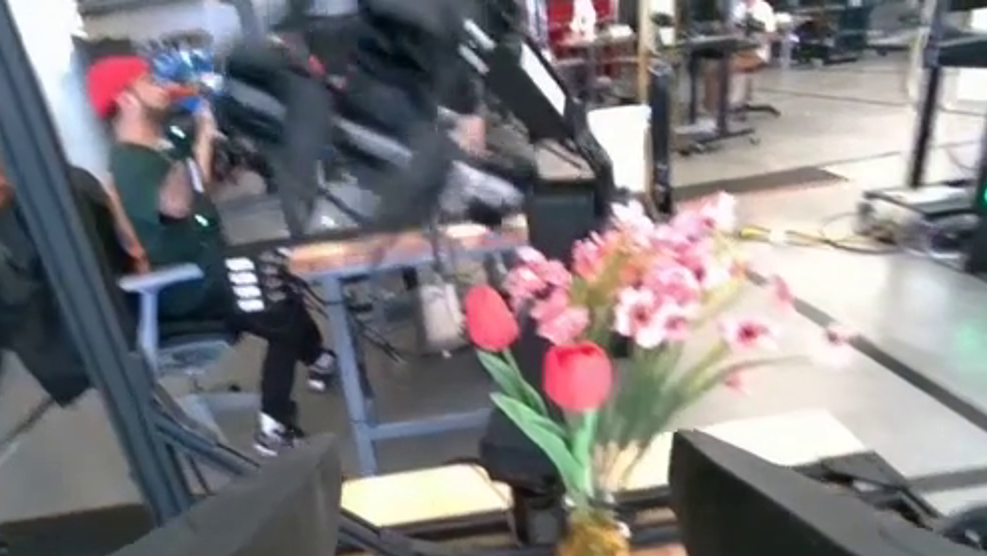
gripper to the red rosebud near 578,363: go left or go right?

right

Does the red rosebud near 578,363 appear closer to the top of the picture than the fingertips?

yes

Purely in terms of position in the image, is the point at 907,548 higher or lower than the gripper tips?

lower

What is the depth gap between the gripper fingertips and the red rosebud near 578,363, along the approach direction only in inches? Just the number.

11.8

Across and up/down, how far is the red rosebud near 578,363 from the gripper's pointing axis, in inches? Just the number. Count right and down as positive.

(3.2, 3.9)

